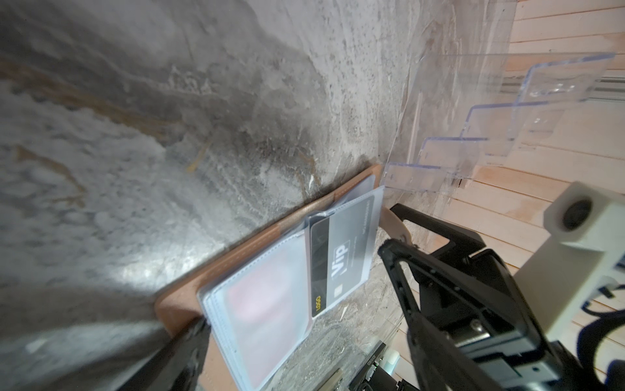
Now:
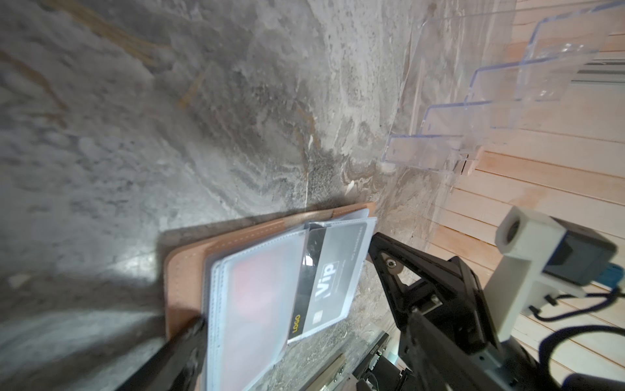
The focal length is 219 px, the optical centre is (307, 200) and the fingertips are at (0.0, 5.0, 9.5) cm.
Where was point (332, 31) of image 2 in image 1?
[333, 81]
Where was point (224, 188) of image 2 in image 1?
[228, 235]
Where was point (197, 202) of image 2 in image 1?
[202, 252]
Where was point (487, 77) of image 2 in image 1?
[482, 113]
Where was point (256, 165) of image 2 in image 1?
[259, 210]
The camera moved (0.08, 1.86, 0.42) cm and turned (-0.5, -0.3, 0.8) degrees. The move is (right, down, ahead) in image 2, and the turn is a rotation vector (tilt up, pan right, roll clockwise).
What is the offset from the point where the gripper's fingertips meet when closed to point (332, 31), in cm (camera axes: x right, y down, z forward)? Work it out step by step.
Same point in image 1: (333, 81)
Lens distortion: small
Without the rotation = (333, 81) rotated by (0.5, 0.3, -0.8) degrees = (333, 78)
Disparity in y = 78 - 31 = 47 px
Pixels from centre = 78 - 200 = -122 px
Depth = (focal length * move down - pixels from centre * move ahead) / disparity = (219 * 1.86 - (-122) * 0.42) / 47 = (407.34 - (-51.24)) / 47 = 458.58 / 47 = 9.8 cm
Right of the camera ≈ 1.1 cm
Down from the camera ≈ -7.0 cm
Offset = (right, down, depth) - fingertips = (1.1, -7.0, 9.8) - (0.0, 5.0, 9.5) = (1.1, -12.0, 0.3) cm
Between the fingers? no
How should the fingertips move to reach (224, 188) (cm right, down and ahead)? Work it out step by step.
Same point in image 1: (228, 235)
Lens distortion: small
Without the rotation = (228, 235) rotated by (0.5, 0.3, -0.8) degrees = (230, 234)
Disparity in y = 234 - 188 = 46 px
Pixels from centre = 234 - 200 = 34 px
Depth = (focal length * move down - pixels from centre * move ahead) / disparity = (219 * 1.86 - 34 * 0.42) / 46 = (407.34 - 14.28) / 46 = 393.06 / 46 = 8.5 cm
Right of the camera = (x - centre x) * depth / focal length = (224 - 307) * 8.5 / 219 = -3.2 cm
Down from the camera = (y - centre y) * depth / focal length = (188 - 200) * 8.5 / 219 = -0.5 cm
Offset = (right, down, depth) - fingertips = (-3.2, -0.5, 8.5) - (0.0, 5.0, 9.5) = (-3.2, -5.5, -1.0) cm
Between the fingers? no
